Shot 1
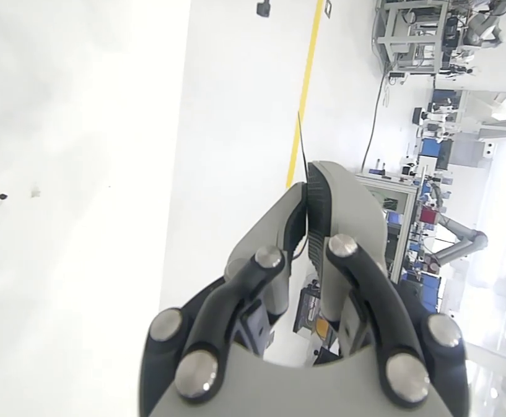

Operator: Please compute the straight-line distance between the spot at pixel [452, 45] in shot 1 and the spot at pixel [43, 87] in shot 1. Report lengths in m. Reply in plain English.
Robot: About 4.33 m, straight-line.
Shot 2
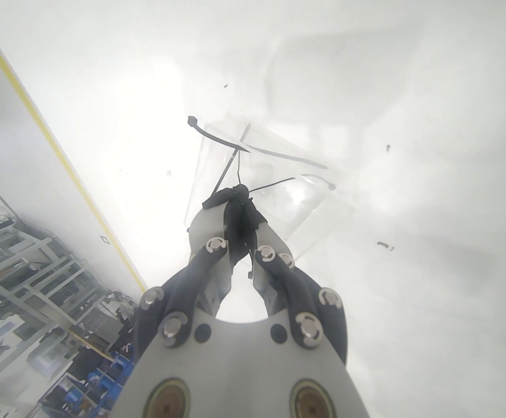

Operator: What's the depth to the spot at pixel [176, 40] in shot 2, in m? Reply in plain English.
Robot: Roughly 0.12 m.
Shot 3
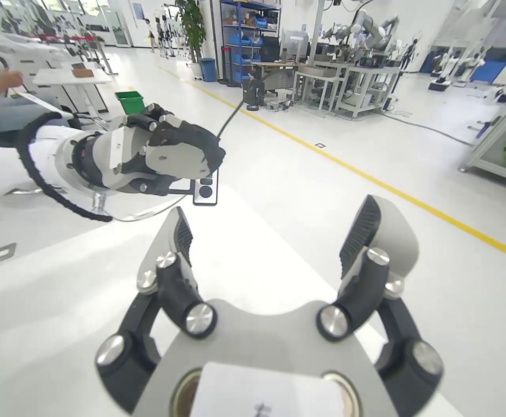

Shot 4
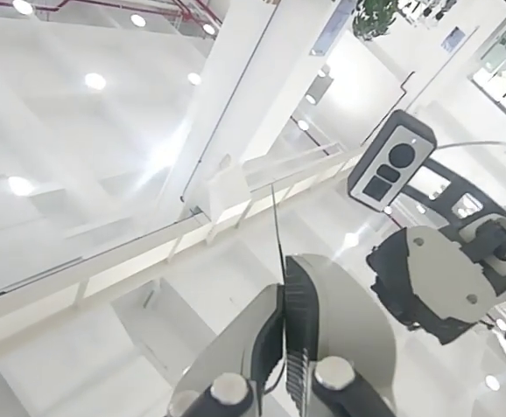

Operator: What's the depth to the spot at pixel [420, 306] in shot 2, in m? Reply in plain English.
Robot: Maybe 0.15 m.
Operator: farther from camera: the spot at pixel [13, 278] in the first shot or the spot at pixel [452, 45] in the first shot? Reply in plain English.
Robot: My answer is the spot at pixel [452, 45] in the first shot.
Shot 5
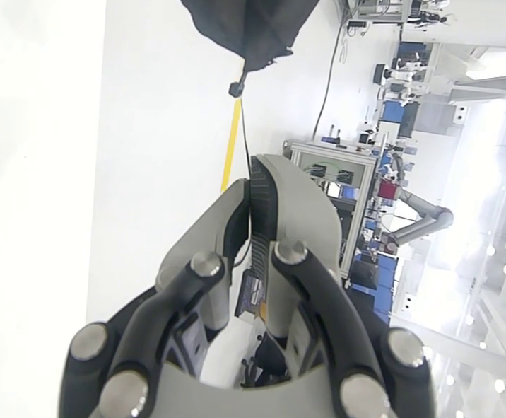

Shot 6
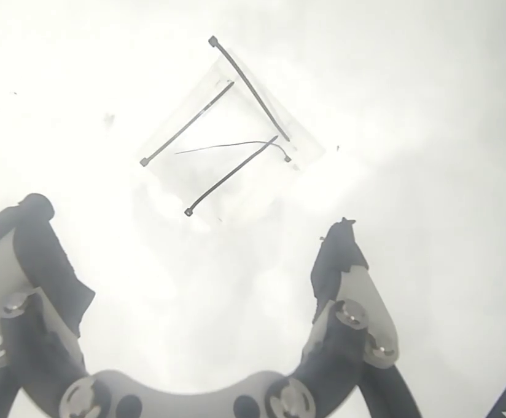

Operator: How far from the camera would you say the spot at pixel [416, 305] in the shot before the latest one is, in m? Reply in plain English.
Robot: It's roughly 6.37 m from the lens.
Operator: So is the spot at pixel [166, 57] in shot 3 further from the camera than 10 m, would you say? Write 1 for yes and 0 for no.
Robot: 0
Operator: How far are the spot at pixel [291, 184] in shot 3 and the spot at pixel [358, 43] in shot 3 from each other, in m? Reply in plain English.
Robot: Close to 3.04 m.
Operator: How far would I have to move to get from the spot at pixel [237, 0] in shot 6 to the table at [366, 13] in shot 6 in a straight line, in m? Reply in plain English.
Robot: Around 0.09 m.
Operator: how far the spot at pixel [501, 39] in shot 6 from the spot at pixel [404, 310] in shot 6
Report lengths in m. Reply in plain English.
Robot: It comes to 0.22 m.
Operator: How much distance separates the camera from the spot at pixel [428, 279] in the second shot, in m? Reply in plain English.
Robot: 0.14 m.
